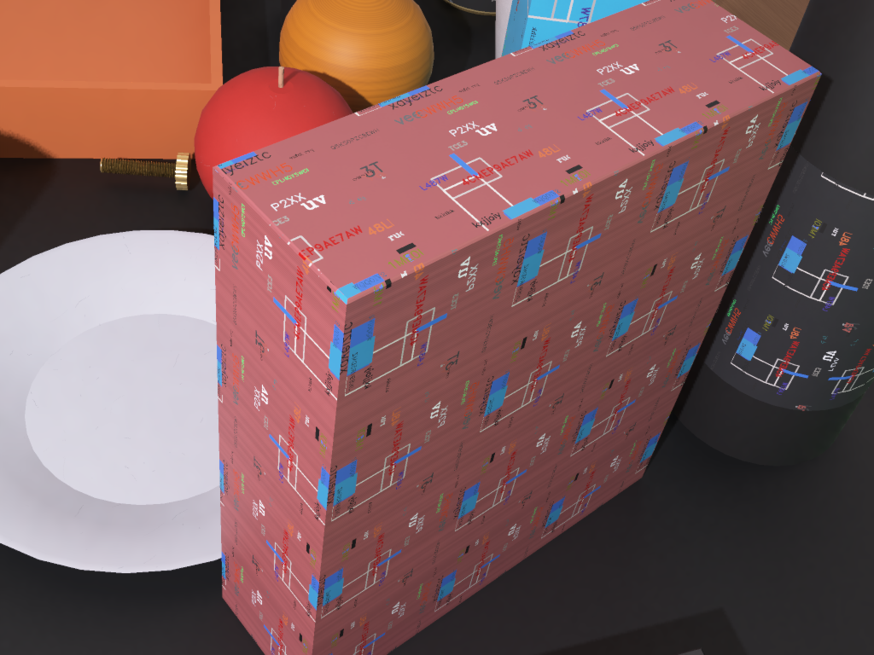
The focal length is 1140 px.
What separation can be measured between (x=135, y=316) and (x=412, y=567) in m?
0.20

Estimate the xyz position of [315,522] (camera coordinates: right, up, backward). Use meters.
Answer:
(-0.034, -0.055, -0.322)

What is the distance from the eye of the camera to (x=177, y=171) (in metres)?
0.57

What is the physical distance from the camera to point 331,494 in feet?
1.01

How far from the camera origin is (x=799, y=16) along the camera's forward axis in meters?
2.45

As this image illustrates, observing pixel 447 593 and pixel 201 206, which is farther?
pixel 201 206

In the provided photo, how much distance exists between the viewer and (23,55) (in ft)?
2.10

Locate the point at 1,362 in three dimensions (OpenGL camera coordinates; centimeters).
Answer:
(-18.5, -1.5, -48.1)

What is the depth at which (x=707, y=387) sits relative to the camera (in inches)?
19.52

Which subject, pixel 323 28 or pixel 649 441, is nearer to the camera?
pixel 649 441

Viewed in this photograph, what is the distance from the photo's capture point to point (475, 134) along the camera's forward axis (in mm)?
299

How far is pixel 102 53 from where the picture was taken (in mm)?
649

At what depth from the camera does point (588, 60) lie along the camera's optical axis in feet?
1.08

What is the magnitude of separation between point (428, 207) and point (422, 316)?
0.087 ft

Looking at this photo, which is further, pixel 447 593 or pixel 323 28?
pixel 323 28

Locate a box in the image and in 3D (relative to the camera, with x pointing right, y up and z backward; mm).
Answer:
(476, 312), at (10, 4, -295)

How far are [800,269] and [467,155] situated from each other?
0.19 m

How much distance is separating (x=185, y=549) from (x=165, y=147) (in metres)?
0.25
